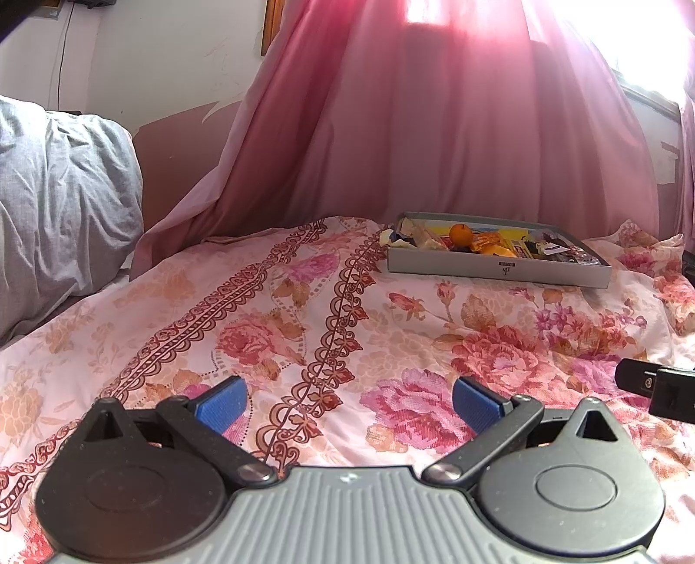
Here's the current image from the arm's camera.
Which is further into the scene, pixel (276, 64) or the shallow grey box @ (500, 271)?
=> pixel (276, 64)
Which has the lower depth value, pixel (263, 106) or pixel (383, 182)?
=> pixel (263, 106)
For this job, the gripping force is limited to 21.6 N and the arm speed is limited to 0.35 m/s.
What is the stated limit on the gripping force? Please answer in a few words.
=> 21.6 N
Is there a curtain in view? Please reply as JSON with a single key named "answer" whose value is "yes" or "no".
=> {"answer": "yes"}
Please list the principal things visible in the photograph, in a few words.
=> Gripper, floral bedding, box of items, pink curtain, grey fabric
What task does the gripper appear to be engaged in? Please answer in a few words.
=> Approaching items on a bed
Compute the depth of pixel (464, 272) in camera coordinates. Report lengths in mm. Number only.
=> 422
